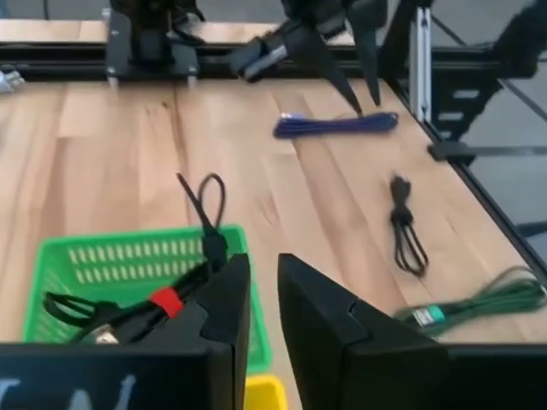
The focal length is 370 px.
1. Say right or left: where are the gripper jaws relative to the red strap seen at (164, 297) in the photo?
right
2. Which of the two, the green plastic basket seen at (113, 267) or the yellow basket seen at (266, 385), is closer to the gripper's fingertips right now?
yellow basket
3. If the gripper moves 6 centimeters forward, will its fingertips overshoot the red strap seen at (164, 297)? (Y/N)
N
